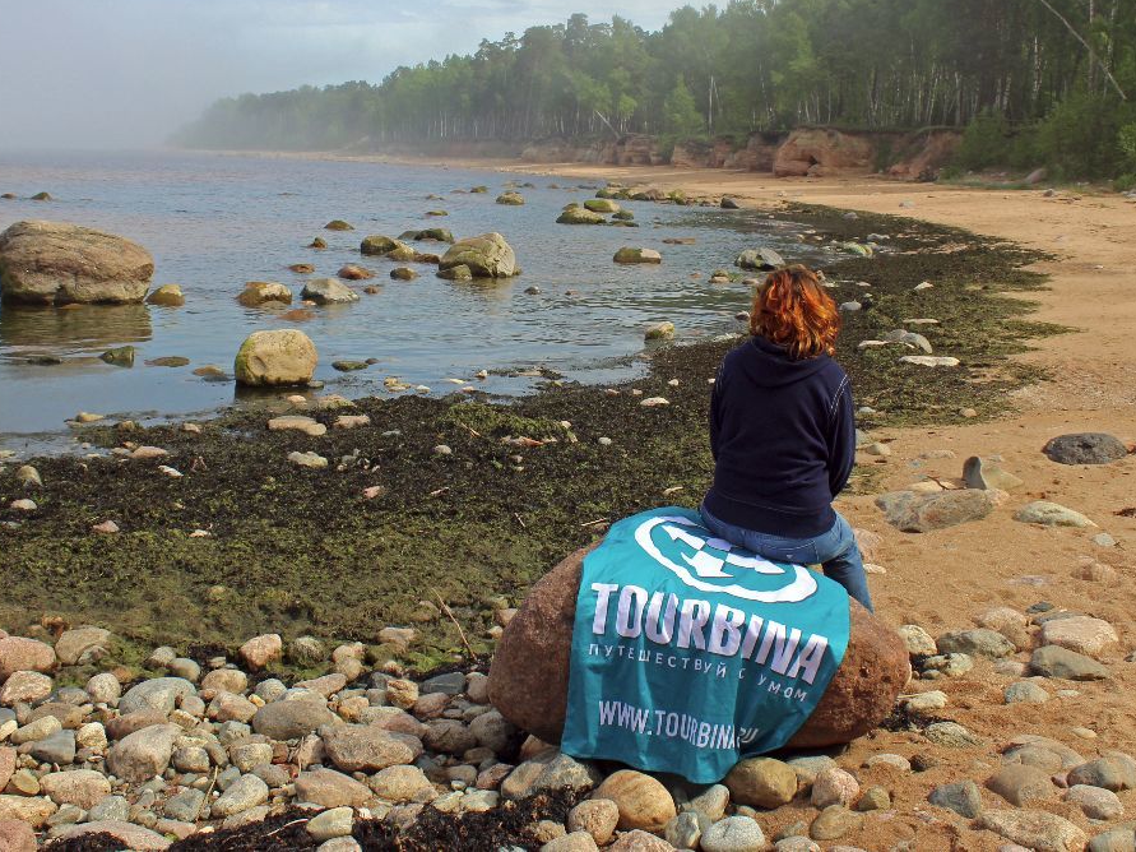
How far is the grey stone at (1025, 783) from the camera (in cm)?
427.0
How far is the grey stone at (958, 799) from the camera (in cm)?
425.4
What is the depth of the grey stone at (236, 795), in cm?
466.4
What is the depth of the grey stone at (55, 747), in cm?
507.2
